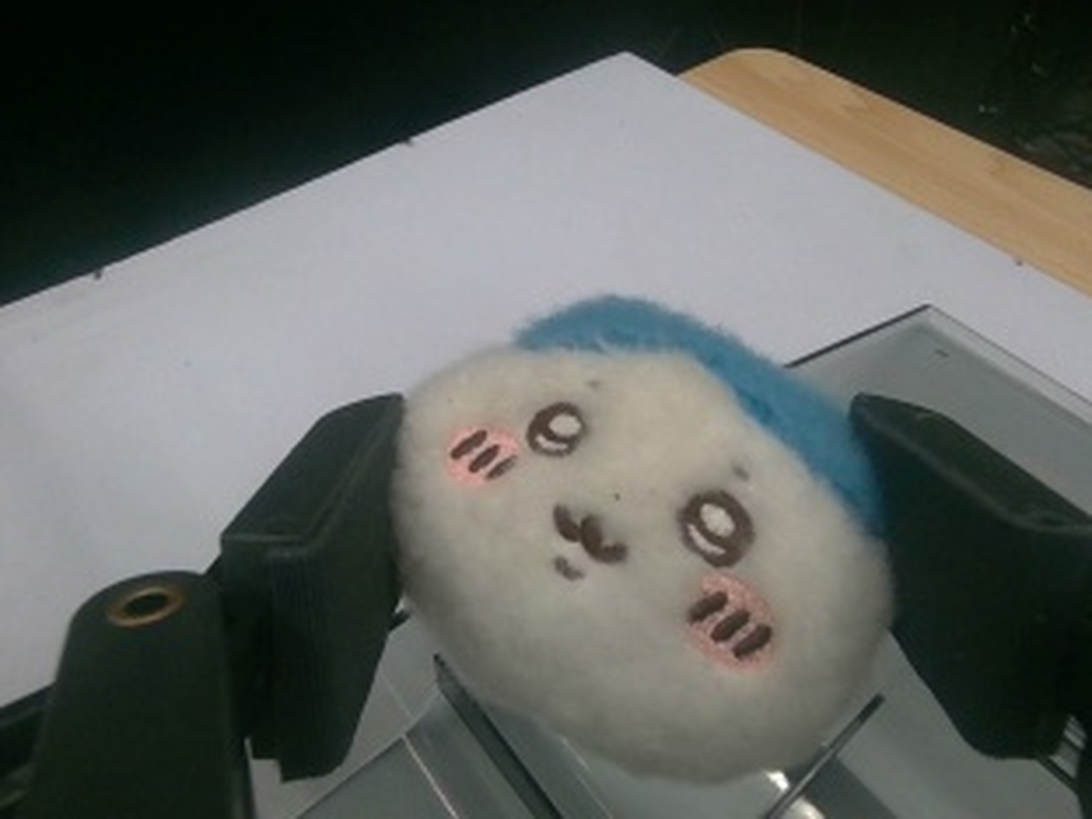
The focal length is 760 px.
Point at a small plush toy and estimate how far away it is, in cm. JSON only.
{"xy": [645, 579], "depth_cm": 7.2}
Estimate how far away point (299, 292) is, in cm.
25.7
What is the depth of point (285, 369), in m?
0.233
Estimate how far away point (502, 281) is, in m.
0.261
